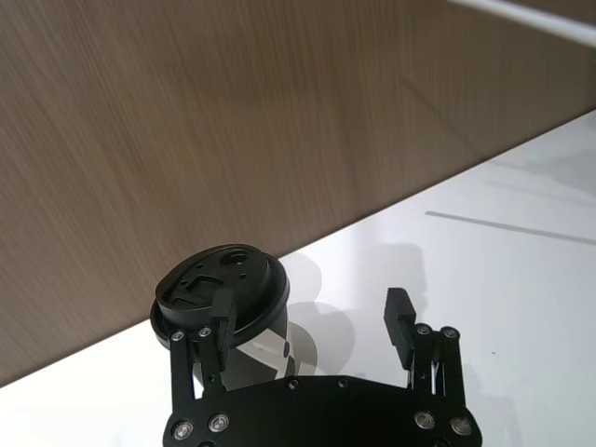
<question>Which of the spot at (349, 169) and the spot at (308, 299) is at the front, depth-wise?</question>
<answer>the spot at (308, 299)</answer>
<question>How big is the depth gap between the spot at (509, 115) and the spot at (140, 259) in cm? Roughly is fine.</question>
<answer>approx. 16 cm</answer>
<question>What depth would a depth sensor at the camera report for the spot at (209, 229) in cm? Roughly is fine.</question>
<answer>approx. 38 cm</answer>
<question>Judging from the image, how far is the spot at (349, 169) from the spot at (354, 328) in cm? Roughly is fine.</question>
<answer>approx. 19 cm</answer>
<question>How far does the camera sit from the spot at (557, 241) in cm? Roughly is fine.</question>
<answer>approx. 35 cm</answer>
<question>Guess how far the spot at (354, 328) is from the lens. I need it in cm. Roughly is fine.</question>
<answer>approx. 31 cm</answer>
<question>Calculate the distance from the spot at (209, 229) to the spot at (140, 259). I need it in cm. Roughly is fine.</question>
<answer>approx. 7 cm</answer>
